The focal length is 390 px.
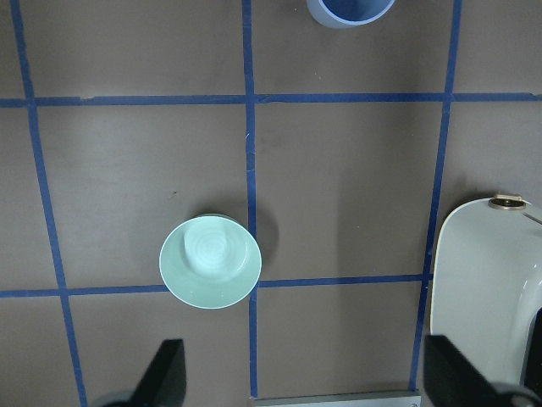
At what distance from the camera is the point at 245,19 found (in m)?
0.433

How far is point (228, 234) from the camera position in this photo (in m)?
0.503

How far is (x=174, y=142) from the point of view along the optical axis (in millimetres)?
467

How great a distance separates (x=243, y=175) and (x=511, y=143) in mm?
342

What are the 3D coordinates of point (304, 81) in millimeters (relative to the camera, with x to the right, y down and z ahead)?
(37, -141, 457)

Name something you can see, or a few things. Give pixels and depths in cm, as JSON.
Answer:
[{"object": "mint-green bowl", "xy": [210, 262], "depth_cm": 51.4}]

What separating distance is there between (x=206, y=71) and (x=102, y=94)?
120 millimetres

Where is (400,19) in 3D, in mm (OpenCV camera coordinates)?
(144, -208, 445)

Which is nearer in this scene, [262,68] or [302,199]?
[262,68]

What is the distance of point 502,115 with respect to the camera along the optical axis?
0.486m

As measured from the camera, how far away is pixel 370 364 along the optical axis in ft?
1.911

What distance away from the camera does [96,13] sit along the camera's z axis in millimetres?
421

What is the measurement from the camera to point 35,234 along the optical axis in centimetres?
48.8

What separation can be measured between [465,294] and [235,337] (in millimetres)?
327

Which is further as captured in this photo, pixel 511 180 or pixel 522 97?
pixel 511 180

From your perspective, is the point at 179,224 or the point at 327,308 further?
the point at 327,308

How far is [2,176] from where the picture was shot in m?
0.465

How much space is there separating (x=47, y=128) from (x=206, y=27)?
21.5 cm
